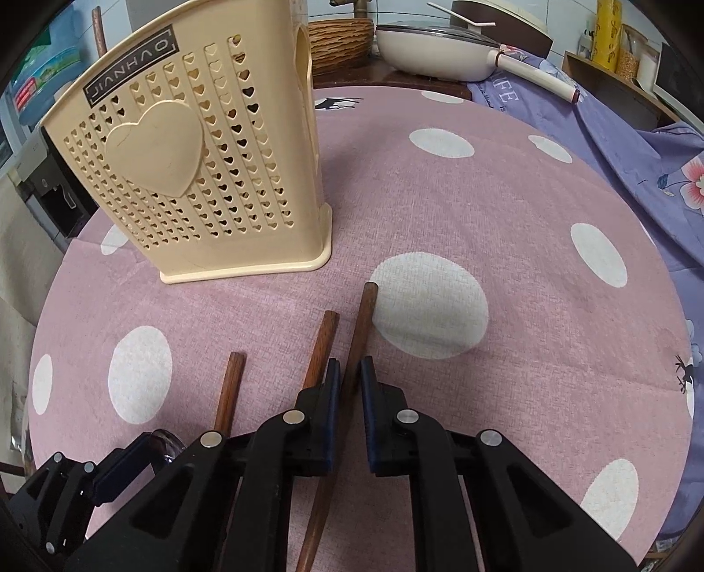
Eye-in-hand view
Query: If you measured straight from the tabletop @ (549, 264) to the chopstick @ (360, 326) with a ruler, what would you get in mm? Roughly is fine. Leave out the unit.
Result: 142
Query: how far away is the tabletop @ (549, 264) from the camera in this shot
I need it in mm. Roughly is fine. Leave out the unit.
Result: 154
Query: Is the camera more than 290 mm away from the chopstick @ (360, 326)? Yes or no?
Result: No
